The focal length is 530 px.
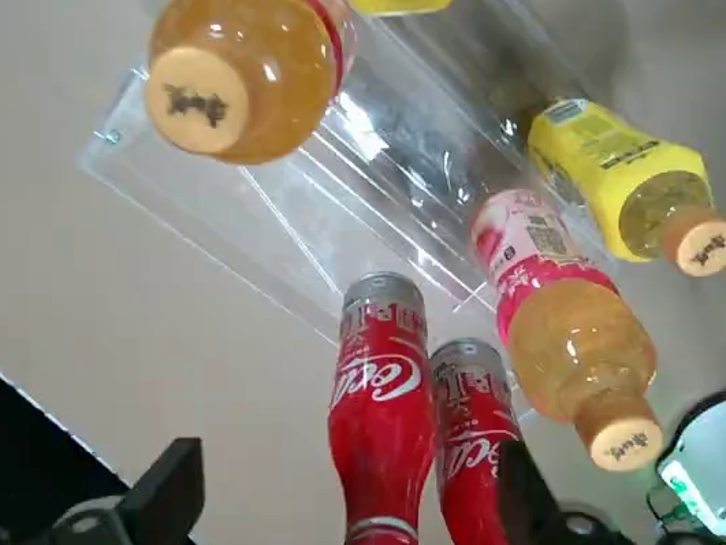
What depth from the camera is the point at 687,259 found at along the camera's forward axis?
24.5 centimetres

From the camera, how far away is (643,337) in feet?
0.790

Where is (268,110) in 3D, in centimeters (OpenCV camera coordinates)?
(-2.9, -5.1, 16.8)

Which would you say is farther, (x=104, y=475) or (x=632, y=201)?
(x=104, y=475)

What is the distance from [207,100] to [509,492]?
12.7 centimetres

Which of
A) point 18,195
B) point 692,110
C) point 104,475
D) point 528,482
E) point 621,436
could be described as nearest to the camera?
point 528,482

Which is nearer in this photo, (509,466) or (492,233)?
(509,466)

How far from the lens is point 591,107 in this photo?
38.7 centimetres

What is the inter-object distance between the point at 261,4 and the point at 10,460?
1.895ft

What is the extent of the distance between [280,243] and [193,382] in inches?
7.87

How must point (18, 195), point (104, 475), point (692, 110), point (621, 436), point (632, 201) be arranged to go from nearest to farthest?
1. point (621, 436)
2. point (632, 201)
3. point (692, 110)
4. point (18, 195)
5. point (104, 475)

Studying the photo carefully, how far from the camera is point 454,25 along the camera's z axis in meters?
0.401

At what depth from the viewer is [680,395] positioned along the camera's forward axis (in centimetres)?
55.9

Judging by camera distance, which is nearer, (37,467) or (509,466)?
(509,466)

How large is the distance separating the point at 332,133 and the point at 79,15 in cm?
21.0

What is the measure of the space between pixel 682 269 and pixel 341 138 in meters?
0.284

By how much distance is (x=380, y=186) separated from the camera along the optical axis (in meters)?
0.465

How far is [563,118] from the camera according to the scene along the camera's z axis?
388 millimetres

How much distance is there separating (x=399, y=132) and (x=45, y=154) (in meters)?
0.305

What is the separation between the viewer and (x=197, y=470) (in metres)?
0.139

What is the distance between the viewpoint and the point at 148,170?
467 millimetres

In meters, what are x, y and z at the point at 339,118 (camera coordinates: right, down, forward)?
(-0.019, -0.126, 0.438)

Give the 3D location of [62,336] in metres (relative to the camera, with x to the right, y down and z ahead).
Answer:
(-0.311, 0.066, 0.556)
